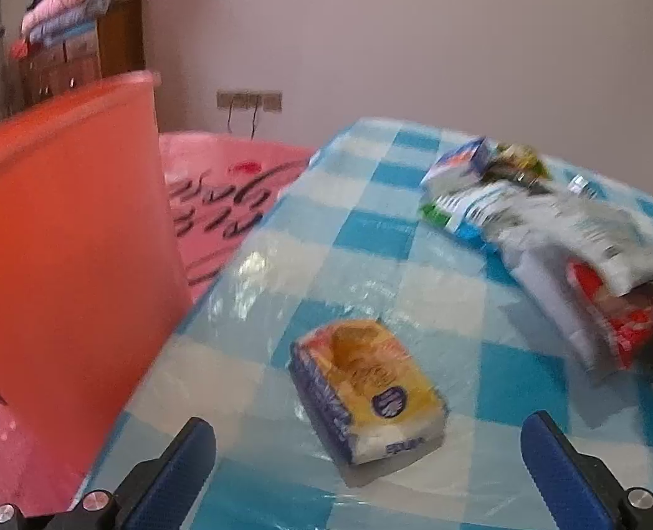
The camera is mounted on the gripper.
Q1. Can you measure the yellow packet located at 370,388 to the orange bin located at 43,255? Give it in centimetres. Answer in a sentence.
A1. A string stretched from the yellow packet located at 370,388 to the orange bin located at 43,255 would measure 16 cm.

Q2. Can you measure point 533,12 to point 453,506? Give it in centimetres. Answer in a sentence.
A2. A string stretched from point 533,12 to point 453,506 would measure 147 cm.

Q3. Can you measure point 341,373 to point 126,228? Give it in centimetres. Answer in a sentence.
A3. A string stretched from point 341,373 to point 126,228 would measure 13 cm.

